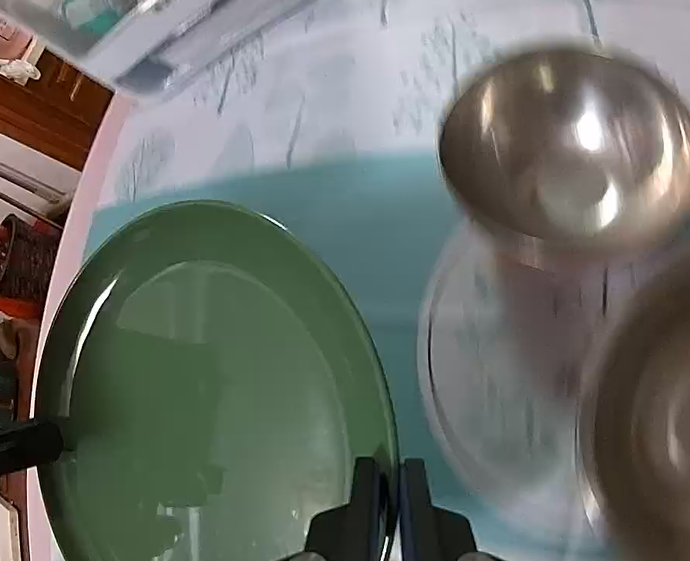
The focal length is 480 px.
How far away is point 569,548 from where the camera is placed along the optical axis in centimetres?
18.5

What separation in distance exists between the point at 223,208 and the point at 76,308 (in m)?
0.093

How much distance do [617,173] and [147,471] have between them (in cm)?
24.3

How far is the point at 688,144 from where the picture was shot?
0.156m

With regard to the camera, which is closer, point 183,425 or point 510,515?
point 183,425

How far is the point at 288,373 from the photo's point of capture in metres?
0.136

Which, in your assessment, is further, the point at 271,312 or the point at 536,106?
the point at 536,106

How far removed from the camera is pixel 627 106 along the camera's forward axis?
18.3cm

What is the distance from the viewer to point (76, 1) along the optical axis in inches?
13.11

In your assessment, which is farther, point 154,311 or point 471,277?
point 471,277

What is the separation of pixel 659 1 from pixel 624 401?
0.290 m

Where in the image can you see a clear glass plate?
(461,388)

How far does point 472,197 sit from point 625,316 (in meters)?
0.083

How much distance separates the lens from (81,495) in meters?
0.169

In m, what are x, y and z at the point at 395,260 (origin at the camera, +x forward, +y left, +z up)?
(0.279, -0.030, 0.012)

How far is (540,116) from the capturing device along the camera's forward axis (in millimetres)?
213

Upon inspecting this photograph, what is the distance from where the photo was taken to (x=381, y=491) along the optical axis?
102 millimetres

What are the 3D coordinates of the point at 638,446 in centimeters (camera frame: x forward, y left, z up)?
(17.9, -13.7, -7.4)
